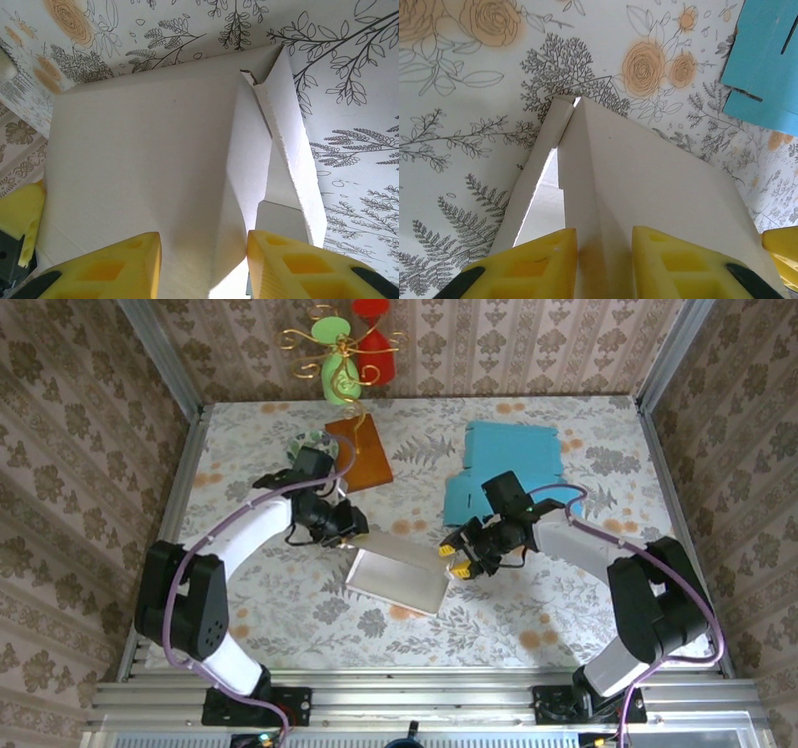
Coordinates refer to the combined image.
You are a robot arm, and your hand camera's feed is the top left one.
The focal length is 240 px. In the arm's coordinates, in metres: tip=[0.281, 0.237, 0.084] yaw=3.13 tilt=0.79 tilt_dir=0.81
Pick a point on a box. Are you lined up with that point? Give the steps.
Box: at (143, 162)
Where the gripper would land, going straight down: (209, 234)
Gap right in the image ≈ -0.049 m
Gap up in the image ≈ -0.011 m (measured parallel to the ground, though from here the point appears above the landing spot)
Image right, in the arm's axes = (cos(yaw), sin(yaw)) = (cos(3.13), sin(3.13)) = (-1.000, 0.012)
Image up, in the arm's axes = (-sin(yaw), cos(yaw)) = (-0.012, -1.000)
Move = gap right * image right + gap up * image up = -0.049 * (-1.000, 0.012) + (-0.011) * (-0.012, -1.000) = (0.049, 0.010) m
New position = tip + move = (0.281, 0.237) + (0.049, 0.010) = (0.330, 0.247) m
Distance to move = sqrt(0.049^2 + 0.010^2) = 0.050 m
Lined up (within 0.02 m)? 0.050 >= 0.02, so no
